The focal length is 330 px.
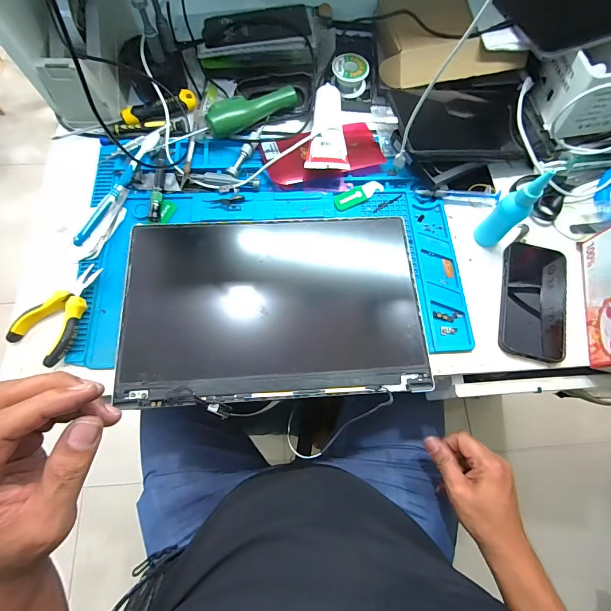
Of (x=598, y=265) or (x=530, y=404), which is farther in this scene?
(x=530, y=404)

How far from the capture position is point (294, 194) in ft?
1.467

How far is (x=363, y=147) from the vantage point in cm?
47.1

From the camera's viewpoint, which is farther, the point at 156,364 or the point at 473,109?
the point at 156,364

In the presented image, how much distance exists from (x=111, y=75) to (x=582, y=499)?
1.583 metres

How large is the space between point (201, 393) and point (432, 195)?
0.393 meters

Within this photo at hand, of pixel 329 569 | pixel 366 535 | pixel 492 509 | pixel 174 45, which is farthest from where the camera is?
pixel 174 45

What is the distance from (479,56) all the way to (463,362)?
17.06 inches

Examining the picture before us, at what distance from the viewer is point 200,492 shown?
19.21 inches

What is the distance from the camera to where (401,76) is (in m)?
0.471

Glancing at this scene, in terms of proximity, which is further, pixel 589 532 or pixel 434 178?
pixel 589 532

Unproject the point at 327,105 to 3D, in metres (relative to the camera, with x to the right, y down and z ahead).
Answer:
(0.030, -0.282, 0.461)

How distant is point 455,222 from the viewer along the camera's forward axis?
0.453 m

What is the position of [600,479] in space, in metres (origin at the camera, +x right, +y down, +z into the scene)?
(0.929, 0.546, 1.027)

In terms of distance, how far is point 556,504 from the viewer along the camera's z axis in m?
1.040

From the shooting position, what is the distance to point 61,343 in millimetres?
363

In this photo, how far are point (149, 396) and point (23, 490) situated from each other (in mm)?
155

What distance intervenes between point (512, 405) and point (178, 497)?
1.080m

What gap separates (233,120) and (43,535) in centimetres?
47.1

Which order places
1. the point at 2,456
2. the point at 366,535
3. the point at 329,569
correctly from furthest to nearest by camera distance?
the point at 366,535
the point at 329,569
the point at 2,456

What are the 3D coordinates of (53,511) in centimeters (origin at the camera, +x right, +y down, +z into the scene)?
(-15.5, 12.7, 20.1)

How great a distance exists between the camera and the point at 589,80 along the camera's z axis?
16.42 inches

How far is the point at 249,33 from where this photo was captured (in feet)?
1.583
